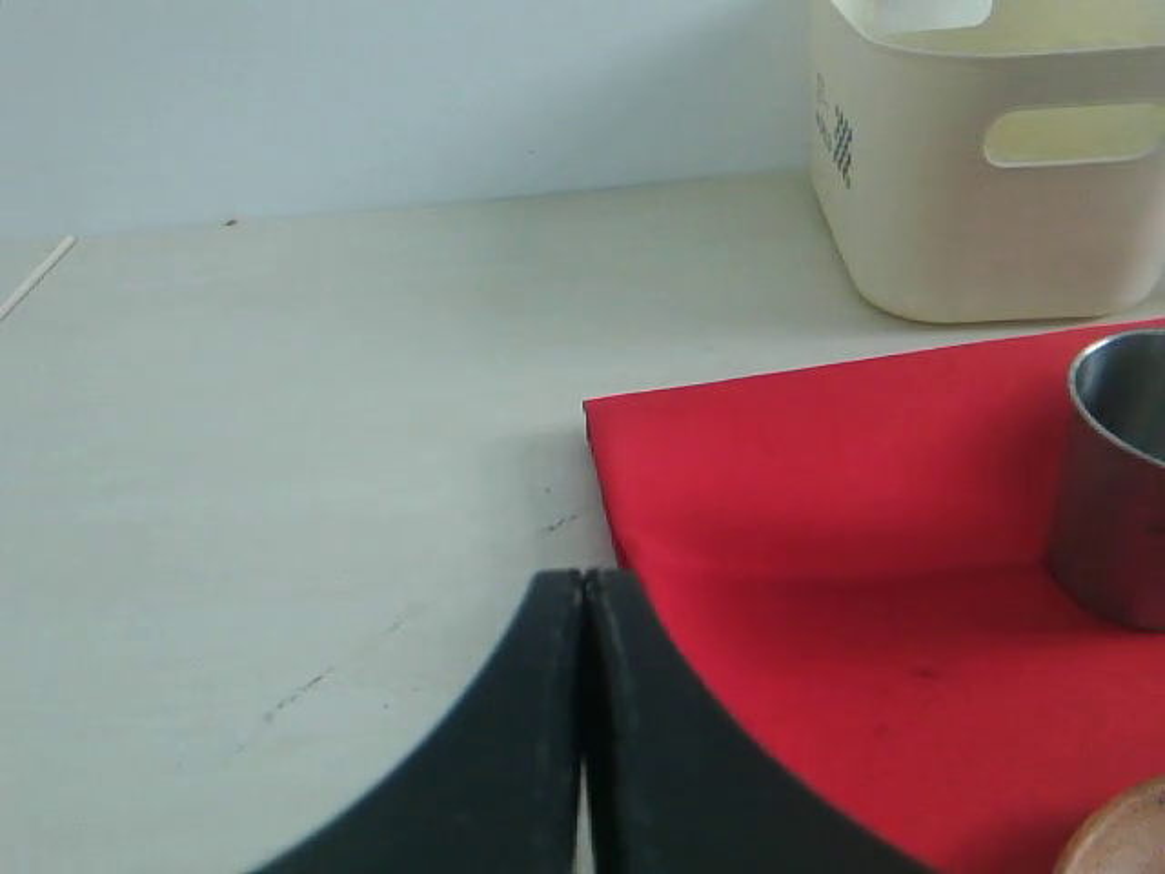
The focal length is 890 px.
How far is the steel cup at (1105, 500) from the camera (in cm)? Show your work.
Actual size ≈ 9.4 cm
Edges: (1105, 339), (1105, 616)
Apparent size = 616 - 339 = 277 px
Depth = focal length · actual size / apparent size = 890 · 9.4 / 277 = 30.2 cm
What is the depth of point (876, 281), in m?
0.493
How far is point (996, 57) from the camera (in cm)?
39.0
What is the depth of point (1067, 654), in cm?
30.0
